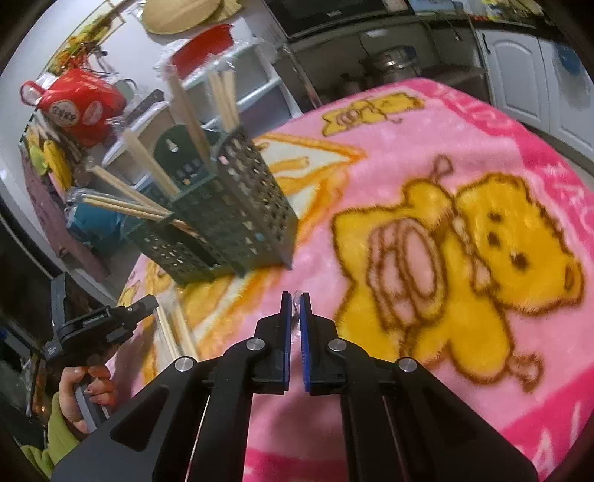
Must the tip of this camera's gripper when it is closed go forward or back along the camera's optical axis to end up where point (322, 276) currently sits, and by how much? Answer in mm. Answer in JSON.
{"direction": "forward", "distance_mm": 54}

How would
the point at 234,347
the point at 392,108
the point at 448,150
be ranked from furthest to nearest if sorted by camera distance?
the point at 392,108 → the point at 448,150 → the point at 234,347

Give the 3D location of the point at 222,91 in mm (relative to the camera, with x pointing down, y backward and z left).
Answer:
(-136, -163, 64)

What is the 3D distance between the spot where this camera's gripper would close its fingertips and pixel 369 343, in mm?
53

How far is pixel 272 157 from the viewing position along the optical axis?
421 millimetres

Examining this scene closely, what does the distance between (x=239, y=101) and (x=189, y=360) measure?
2.477ft

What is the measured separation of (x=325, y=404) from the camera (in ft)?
0.375

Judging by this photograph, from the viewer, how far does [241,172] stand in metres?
0.168

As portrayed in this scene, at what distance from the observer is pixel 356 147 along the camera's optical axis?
295 mm

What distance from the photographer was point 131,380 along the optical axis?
210 mm

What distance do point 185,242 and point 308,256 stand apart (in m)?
0.126

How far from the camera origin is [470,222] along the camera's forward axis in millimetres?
140

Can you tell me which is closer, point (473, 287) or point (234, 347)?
point (234, 347)

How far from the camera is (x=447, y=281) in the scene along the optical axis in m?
0.126

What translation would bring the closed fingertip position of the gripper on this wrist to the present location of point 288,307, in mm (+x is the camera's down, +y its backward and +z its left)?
(-6, 22, 4)

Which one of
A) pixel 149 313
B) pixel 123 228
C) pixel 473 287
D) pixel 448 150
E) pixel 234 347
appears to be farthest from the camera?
pixel 149 313

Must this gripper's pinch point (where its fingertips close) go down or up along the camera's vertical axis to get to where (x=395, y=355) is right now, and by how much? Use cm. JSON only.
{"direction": "down", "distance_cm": 3.0}

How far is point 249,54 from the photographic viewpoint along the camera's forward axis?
0.528 metres

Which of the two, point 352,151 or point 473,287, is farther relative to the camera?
point 352,151

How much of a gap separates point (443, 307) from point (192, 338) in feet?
0.751

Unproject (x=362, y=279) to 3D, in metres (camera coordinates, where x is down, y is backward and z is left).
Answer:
(0.027, -0.163, -0.050)

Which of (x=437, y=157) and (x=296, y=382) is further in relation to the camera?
(x=437, y=157)

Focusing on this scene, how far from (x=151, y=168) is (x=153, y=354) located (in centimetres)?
22.2

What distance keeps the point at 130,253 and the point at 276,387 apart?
131.5cm

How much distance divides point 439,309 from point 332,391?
94 mm

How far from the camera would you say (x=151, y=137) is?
2.003ft

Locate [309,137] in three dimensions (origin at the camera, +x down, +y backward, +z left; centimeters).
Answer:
(-20.5, -40.5, -2.7)
